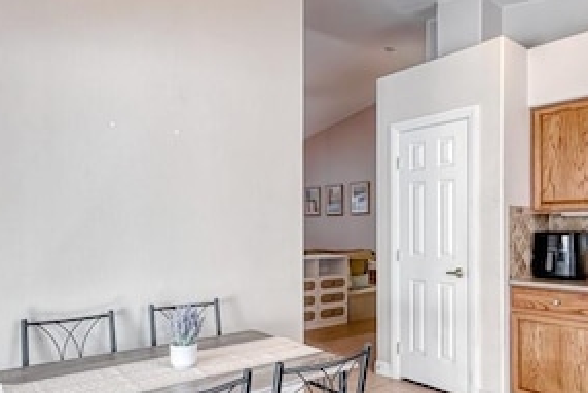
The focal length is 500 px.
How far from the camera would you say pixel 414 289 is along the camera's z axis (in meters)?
3.85

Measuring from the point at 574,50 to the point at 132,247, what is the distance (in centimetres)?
305

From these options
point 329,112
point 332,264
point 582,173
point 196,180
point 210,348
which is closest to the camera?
point 210,348

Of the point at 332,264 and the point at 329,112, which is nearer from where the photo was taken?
the point at 332,264

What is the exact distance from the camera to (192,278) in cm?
248

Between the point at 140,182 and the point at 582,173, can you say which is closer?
the point at 140,182

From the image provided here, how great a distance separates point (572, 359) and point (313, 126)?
645cm

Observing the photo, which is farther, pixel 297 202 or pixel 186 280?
pixel 297 202

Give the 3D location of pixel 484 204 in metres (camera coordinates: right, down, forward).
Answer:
(1.28, 0.08, 3.42)

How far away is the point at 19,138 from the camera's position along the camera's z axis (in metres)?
1.99

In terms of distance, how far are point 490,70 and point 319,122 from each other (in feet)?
17.8

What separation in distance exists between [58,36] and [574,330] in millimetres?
3208

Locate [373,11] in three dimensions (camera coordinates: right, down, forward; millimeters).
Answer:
(678, -1583, 4535)

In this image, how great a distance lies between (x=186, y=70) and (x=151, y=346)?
4.44 ft

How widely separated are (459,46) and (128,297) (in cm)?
323

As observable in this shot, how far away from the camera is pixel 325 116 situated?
8.53 metres

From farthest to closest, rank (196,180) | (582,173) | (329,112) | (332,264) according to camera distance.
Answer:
(329,112) → (332,264) → (582,173) → (196,180)

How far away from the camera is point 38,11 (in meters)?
2.08

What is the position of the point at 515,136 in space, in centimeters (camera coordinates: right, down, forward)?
(149, -38, 347)

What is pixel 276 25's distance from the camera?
2.99m

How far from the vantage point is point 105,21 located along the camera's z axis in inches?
89.5

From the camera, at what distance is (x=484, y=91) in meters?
3.46

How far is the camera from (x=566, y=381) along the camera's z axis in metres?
3.03
